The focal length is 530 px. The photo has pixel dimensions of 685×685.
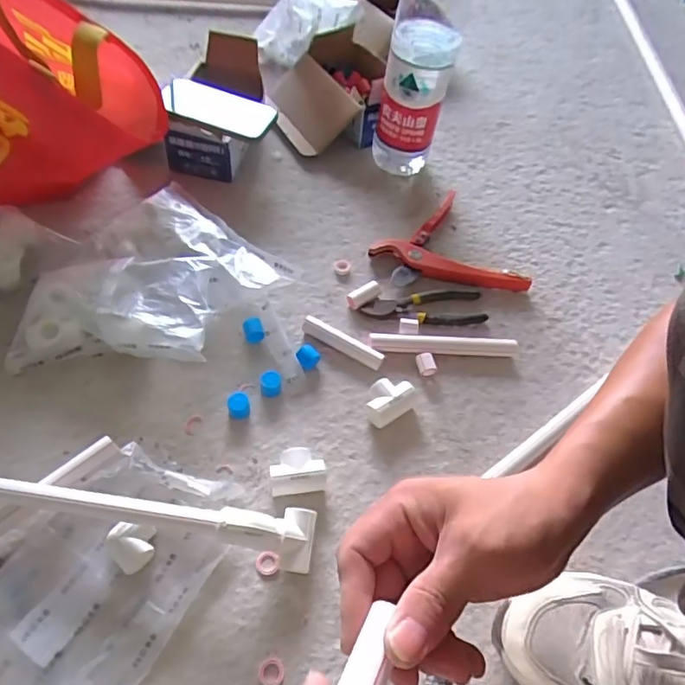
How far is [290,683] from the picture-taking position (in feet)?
1.46

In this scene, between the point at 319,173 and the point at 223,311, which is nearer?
the point at 223,311

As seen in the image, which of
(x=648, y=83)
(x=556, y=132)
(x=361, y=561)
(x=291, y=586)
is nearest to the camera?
(x=361, y=561)

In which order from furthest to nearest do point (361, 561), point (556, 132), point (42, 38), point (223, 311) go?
1. point (556, 132)
2. point (42, 38)
3. point (223, 311)
4. point (361, 561)

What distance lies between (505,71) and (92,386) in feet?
3.19

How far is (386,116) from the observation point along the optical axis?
74.8 cm

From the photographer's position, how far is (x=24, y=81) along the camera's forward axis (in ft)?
1.82

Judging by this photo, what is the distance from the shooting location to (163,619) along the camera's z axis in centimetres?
45.7

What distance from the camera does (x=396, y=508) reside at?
0.945ft

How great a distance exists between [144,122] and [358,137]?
319 mm

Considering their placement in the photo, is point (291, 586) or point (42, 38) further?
point (42, 38)

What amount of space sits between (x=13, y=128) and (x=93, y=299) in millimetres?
287

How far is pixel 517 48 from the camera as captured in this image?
1121 millimetres

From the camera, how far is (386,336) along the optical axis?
62.4 cm

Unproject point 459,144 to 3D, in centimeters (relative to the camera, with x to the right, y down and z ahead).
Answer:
(19.6, -33.2, 88.8)

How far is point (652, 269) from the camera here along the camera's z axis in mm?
767

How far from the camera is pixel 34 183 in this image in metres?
0.65

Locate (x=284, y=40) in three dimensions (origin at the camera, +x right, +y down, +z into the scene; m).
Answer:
(-0.095, -0.500, 0.878)

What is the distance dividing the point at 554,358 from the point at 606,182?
0.39 metres

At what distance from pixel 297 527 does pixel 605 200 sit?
2.319 ft

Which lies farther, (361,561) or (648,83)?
(648,83)

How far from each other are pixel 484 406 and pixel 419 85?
42.6 cm

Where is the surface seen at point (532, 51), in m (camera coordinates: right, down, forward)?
(0.395, -0.606, 1.105)
